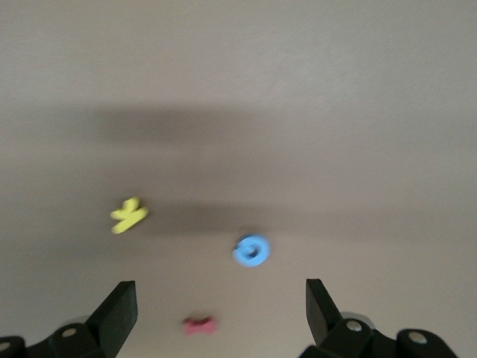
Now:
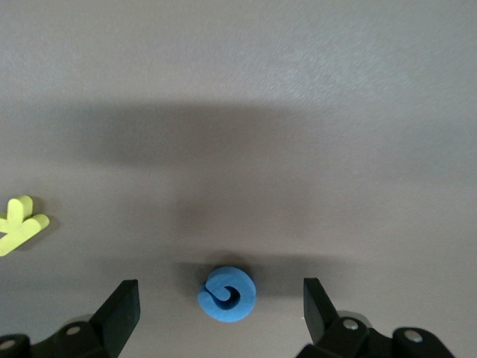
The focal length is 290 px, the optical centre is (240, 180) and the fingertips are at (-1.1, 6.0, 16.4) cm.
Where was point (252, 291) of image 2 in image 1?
[267, 247]
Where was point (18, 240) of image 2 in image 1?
[130, 223]
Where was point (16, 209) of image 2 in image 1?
[129, 205]
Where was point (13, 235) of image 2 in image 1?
[128, 220]
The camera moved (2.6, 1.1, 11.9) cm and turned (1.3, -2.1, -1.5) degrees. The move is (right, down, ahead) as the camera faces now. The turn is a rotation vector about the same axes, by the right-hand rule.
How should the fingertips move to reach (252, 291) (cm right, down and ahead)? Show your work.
Match in image 1: (267, 247)
Lens distortion: small
Corrected for the turn = (267, 247) rotated by (-1.3, 2.1, 1.5) degrees = (276, 255)
Parallax in y = 255 - 291 = -36 px
Pixels from centre = 255 - 180 = 75 px
Depth = (focal length · move down - pixels from centre · move ahead) / parallax = (290 · 1.1 - 75 · 11.9) / (-36) = (319 - 892.5) / (-36) = -573.5 / (-36) = 15.9 cm
Right of the camera = (x - centre x) · depth / focal length = (252 - 240) · 15.9 / 290 = 0.7 cm
Down from the camera = (y - centre y) · depth / focal length = (291 - 180) · 15.9 / 290 = 6.1 cm
Offset = (right, down, depth) - fingertips = (0.7, 6.1, 15.9) - (-1.1, 6.0, 16.4) = (1.8, 0.1, -0.5) cm
Would closing now pinch that exact spot? yes
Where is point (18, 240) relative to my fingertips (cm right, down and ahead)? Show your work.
Match in image 1: (130, 223)
Lens distortion: small
Corrected for the turn = (130, 223) rotated by (-1.3, 2.1, 1.5) degrees = (140, 226)
Parallax in x = 140 - 18 = 122 px
Pixels from centre = 140 - 240 = -100 px
Depth = (focal length · move right - pixels from centre · move ahead) / parallax = (290 · 2.6 - (-100) · 11.9) / 122 = (754 - (-1190)) / 122 = 1944 / 122 = 15.9 cm
Right of the camera ≈ -12.4 cm
Down from the camera ≈ 3.4 cm
Offset = (right, down, depth) - fingertips = (-12.4, 3.4, 15.9) - (-1.1, 6.0, 16.4) = (-11.3, -2.6, -0.5) cm
Would closing now pinch that exact spot? no
